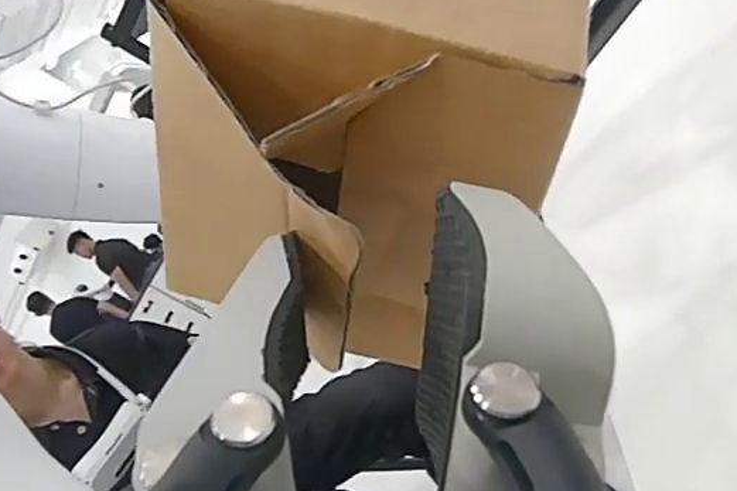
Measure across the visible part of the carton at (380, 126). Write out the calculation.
True size: about 9.1 cm
Opposite edges: (156, 124), (571, 128)
Apparent size = sqrt((571 - 156)^2 + (128 - 124)^2) = 415 px
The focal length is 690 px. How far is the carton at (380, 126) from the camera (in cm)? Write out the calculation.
Distance = focal length * true size / apparent size = 690 * 9.1 / 415 = 15.1 cm
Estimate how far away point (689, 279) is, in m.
0.389
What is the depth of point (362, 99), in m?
0.144
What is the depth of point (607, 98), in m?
0.593
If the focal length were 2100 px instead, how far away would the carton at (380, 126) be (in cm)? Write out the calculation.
Distance = focal length * true size / apparent size = 2100 * 9.1 / 415 = 46.0 cm
